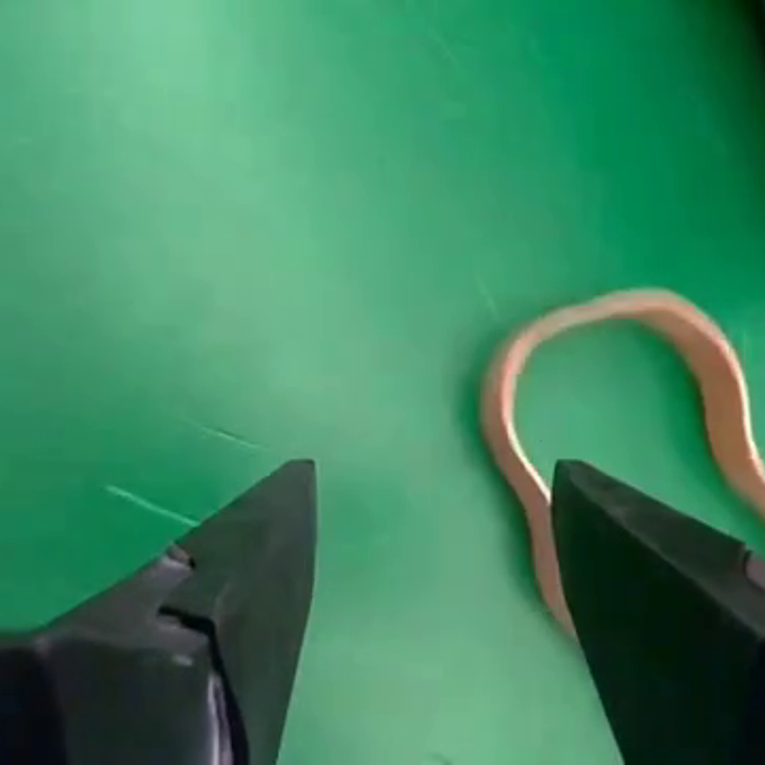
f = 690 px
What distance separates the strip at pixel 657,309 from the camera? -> 18.9 cm
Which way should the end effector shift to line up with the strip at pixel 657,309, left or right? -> right
